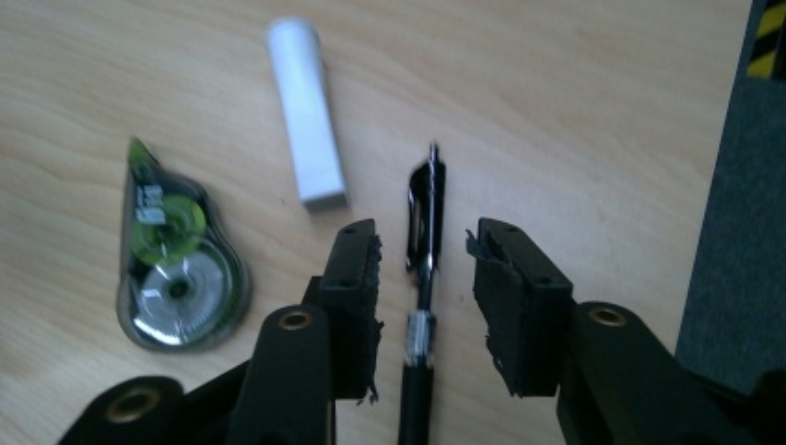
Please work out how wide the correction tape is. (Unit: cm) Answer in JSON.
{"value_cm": 5}
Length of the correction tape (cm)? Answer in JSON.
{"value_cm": 7}
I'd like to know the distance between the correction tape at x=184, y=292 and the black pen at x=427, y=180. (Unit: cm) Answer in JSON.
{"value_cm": 11}
